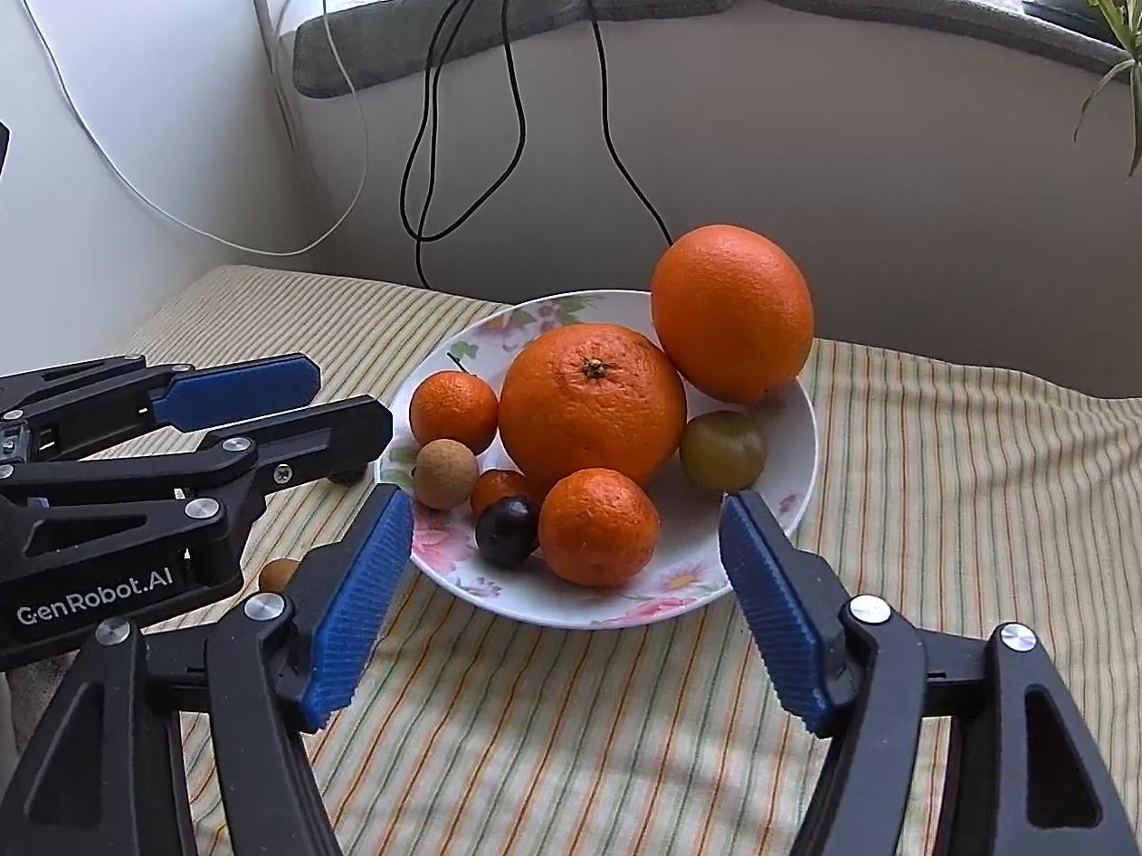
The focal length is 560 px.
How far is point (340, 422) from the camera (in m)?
0.135
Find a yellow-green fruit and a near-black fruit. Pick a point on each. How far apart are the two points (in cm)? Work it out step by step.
Yellow-green fruit: pixel (444, 478), depth: about 19.2 cm
Near-black fruit: pixel (509, 523), depth: about 17.8 cm
Difference across the image: about 2.7 cm
Depth difference = 19.2 - 17.8 = 1.4 cm
Distance = sqrt(difference across the image^2 + depth difference^2) = sqrt(2.7^2 + 1.4^2) = 3.0 cm
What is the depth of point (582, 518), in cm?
16.1
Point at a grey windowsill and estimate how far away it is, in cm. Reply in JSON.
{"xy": [384, 41], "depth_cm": 41.5}
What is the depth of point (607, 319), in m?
0.281
